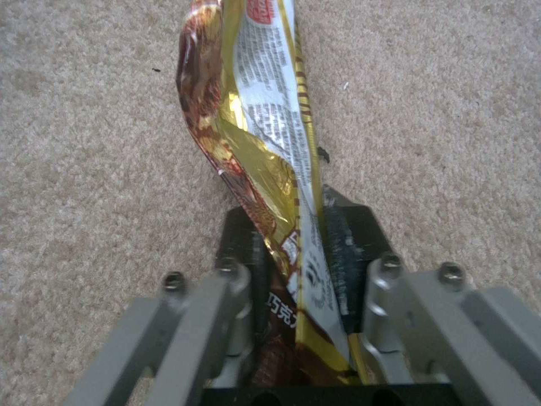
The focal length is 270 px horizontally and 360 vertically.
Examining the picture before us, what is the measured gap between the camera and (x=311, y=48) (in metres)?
0.205

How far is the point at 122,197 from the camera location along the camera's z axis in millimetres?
157

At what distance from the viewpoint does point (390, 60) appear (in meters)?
0.212

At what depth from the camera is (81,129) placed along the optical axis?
0.545ft

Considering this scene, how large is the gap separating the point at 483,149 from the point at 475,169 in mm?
17

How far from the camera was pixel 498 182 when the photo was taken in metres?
0.189

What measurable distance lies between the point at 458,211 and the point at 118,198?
0.696 feet

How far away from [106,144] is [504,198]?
260mm

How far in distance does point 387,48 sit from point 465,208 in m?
0.108

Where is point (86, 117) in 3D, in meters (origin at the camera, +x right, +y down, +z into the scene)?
(-0.115, -0.040, 0.169)

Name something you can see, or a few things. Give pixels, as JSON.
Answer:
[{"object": "gold-and-brown wrapper", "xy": [254, 130]}]

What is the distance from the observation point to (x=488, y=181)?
0.188 m

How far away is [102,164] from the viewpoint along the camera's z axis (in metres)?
0.160

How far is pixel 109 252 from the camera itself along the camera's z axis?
0.145 meters

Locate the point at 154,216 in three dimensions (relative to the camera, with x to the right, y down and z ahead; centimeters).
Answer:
(-6.6, 0.6, 15.4)
